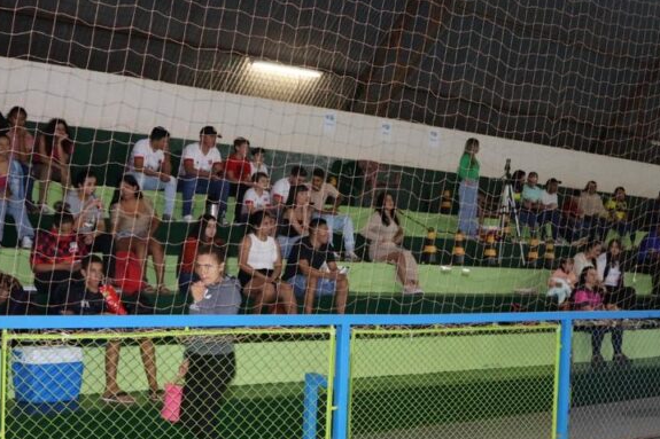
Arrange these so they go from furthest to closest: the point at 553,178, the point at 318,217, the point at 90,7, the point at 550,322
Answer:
the point at 553,178 → the point at 90,7 → the point at 318,217 → the point at 550,322

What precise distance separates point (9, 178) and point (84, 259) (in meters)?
1.15

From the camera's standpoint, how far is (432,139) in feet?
50.4

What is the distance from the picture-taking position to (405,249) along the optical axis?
41.1ft

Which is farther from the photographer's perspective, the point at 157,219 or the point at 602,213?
the point at 602,213

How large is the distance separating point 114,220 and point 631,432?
5.33m

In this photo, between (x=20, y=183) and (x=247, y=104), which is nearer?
(x=20, y=183)

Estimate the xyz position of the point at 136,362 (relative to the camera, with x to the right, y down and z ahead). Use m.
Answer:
(-1.81, 1.35, 8.49)

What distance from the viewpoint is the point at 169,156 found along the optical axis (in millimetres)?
10449

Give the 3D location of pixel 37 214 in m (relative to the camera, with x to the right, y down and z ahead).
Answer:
(-2.97, -0.03, 9.49)

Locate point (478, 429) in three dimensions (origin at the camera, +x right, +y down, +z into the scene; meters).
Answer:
(1.38, 1.96, 8.11)

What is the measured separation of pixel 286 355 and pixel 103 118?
187 inches

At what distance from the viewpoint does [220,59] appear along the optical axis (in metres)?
13.8

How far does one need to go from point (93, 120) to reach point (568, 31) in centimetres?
832

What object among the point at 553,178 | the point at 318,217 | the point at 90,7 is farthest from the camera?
the point at 553,178

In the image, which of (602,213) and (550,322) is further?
(602,213)

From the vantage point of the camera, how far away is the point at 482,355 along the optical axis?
36.1 feet

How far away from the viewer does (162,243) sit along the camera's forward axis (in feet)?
30.6

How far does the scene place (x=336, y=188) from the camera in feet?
40.0

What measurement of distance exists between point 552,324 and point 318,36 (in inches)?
309

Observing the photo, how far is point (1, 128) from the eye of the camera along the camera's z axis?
909cm

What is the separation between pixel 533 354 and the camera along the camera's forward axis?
11377 mm

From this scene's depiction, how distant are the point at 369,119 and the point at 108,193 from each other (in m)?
5.47
